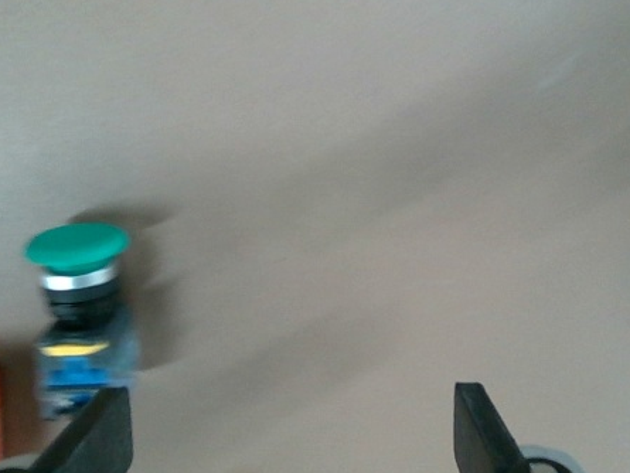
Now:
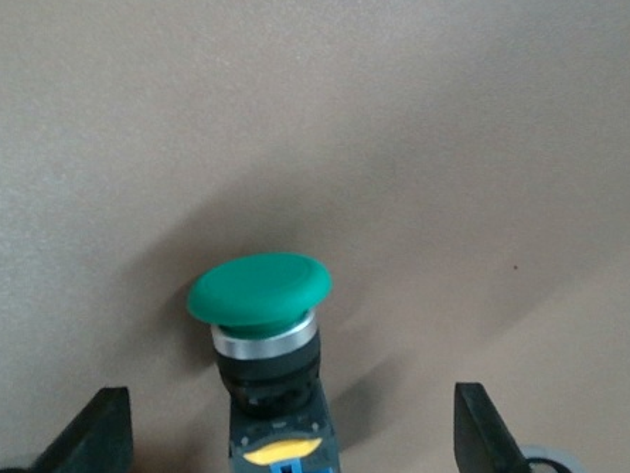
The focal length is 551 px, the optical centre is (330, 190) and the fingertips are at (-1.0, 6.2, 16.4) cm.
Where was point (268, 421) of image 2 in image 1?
[73, 330]
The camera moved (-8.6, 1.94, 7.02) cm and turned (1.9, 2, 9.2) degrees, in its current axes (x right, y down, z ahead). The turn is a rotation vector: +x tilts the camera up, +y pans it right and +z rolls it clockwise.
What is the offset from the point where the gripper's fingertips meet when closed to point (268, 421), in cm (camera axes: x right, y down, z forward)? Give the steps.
In image 1: (73, 330)
Lens distortion: small
Corrected for the turn = (73, 330) rotated by (-1.9, -2, -9.2) degrees = (75, 394)
Parallax in x = 75 - 268 = -193 px
Pixels from centre = 75 - 330 = -255 px
Depth = (focal length · move right - pixels from centre · move ahead) / parallax = (551 · (-8.6) - (-255) · 7.02) / (-193) = (-4738.6 - (-1790.1)) / (-193) = -2948.5 / (-193) = 15.3 cm
Right of the camera = (x - centre x) · depth / focal length = (268 - 330) · 15.3 / 551 = -1.7 cm
Down from the camera = (y - centre y) · depth / focal length = (421 - 190) · 15.3 / 551 = 6.4 cm
Offset = (right, down, depth) - fingertips = (-1.7, 6.4, 15.3) - (-1.0, 6.2, 16.4) = (-0.7, 0.2, -1.1) cm
Would closing now pinch that exact spot? yes
